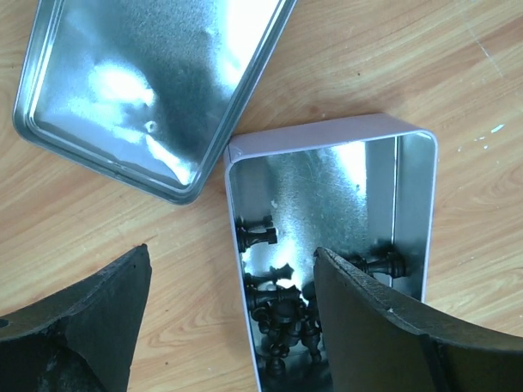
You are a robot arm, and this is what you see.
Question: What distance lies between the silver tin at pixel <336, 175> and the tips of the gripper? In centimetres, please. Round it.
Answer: about 13 centimetres

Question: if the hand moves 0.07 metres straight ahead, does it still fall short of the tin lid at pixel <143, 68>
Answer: yes

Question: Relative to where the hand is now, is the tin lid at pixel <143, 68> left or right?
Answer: left

